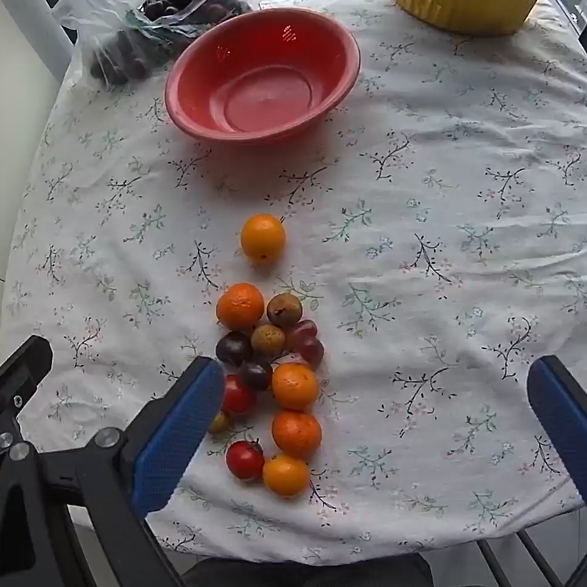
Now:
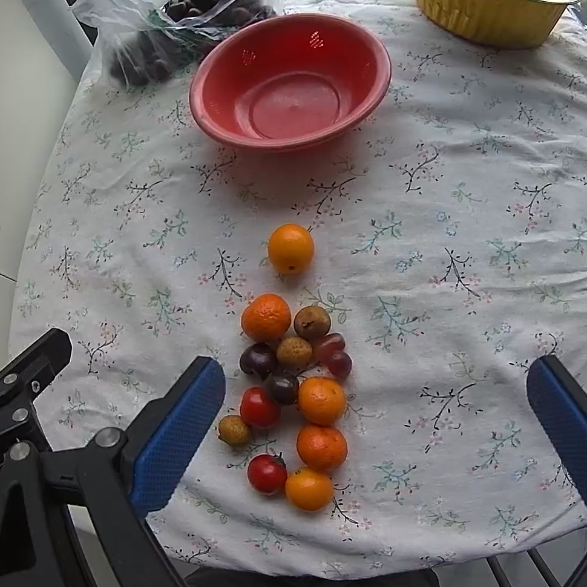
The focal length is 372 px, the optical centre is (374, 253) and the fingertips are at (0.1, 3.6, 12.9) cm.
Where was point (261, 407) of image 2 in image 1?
[236, 394]
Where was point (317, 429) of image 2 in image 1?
[291, 415]
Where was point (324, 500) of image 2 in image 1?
[301, 485]
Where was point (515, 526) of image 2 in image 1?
[494, 511]
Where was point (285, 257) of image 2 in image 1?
[257, 247]
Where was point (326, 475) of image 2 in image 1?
[302, 460]
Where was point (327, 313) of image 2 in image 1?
[299, 300]
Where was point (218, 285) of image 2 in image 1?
[195, 276]
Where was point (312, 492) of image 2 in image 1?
[289, 477]
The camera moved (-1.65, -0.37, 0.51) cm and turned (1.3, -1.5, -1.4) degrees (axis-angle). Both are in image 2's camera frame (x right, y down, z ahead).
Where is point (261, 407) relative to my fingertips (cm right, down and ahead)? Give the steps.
Same point in image 1: (236, 394)
Lens distortion: too large to triangulate
Estimated depth ≈ 24.7 cm
Right of the camera ≈ -8.3 cm
Down from the camera ≈ 11.3 cm
From the fingertips = (right, down, depth) - fingertips = (-8.3, 11.3, 24.7) - (0.1, 3.6, 12.9) = (-8.4, 7.7, 11.8) cm
Between the fingers? no
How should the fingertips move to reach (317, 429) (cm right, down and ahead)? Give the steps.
Same point in image 1: (291, 415)
Lens distortion: too large to triangulate
Estimated depth ≈ 24.5 cm
Right of the camera ≈ -4.2 cm
Down from the camera ≈ 12.8 cm
From the fingertips = (right, down, depth) - fingertips = (-4.2, 12.8, 24.5) - (0.1, 3.6, 12.9) = (-4.3, 9.2, 11.6) cm
Between the fingers? no
